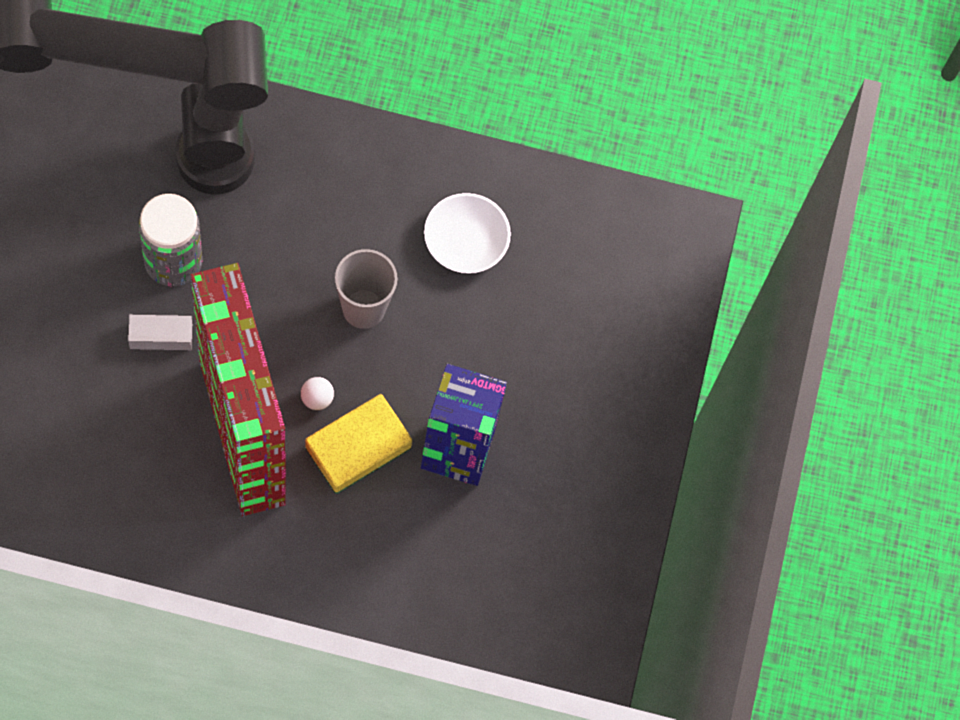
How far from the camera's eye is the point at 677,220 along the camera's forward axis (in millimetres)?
3106

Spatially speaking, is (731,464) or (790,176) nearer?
(731,464)

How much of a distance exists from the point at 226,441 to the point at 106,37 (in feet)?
1.620

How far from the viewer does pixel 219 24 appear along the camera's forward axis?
9.262 ft

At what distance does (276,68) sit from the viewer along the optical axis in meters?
4.186

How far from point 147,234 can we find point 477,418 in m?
0.463

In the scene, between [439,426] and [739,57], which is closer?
[439,426]

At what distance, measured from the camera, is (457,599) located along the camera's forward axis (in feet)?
9.575

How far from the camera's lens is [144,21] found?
4198 mm

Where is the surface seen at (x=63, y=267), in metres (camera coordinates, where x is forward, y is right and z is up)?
(3.024, -0.516, 0.115)

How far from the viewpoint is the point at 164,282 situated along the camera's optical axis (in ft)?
9.878

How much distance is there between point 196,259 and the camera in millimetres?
2985

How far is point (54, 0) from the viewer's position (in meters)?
4.199

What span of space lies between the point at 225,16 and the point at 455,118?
0.437 meters

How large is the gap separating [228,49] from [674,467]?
743 mm

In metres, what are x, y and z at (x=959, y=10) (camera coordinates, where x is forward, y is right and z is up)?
(4.321, 0.848, 0.618)

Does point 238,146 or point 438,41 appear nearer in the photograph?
point 238,146
